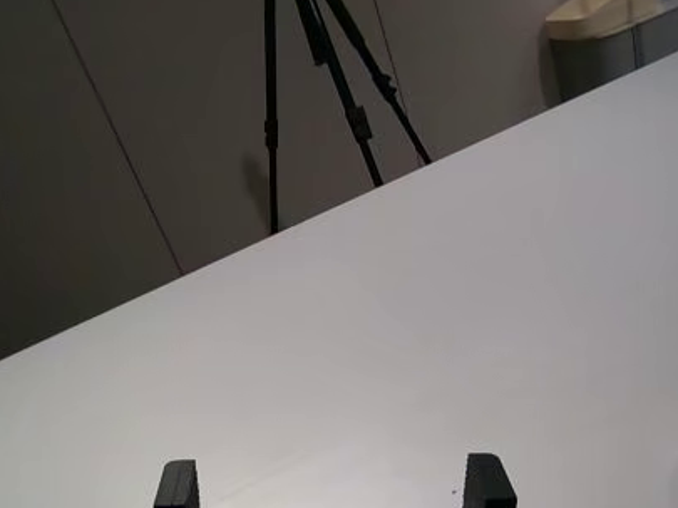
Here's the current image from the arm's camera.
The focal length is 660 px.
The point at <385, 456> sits 19.6 inches from the camera.
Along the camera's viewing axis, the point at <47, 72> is 117.3 inches out.
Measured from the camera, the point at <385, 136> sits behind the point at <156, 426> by 123.7 inches.
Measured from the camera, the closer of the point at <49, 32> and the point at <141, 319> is the point at <141, 319>.
